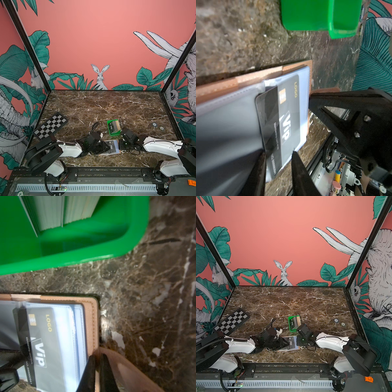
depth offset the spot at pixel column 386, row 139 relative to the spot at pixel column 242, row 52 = 2.4 inches
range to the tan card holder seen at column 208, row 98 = 1.9 inches
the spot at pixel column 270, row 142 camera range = 3.7 inches
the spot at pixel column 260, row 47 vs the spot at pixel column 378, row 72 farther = the spot at pixel column 378, row 72
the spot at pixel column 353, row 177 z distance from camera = 44.5 inches
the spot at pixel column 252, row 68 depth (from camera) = 2.9 inches
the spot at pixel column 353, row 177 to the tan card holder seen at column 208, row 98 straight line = 55.3 inches
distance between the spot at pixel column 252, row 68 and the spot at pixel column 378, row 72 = 24.7 inches
